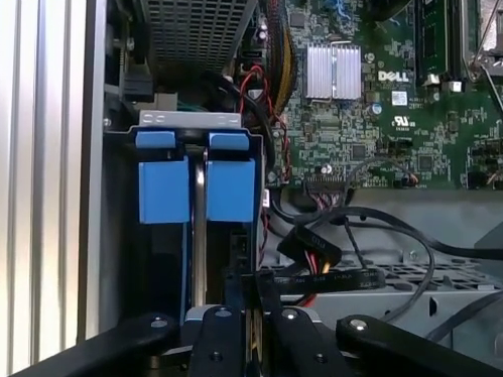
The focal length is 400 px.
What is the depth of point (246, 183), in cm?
17.5
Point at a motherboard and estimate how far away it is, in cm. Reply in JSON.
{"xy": [389, 87], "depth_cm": 32.8}
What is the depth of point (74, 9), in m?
0.32
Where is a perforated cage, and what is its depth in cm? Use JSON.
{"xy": [197, 26], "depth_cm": 20.8}
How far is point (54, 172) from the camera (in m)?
0.31
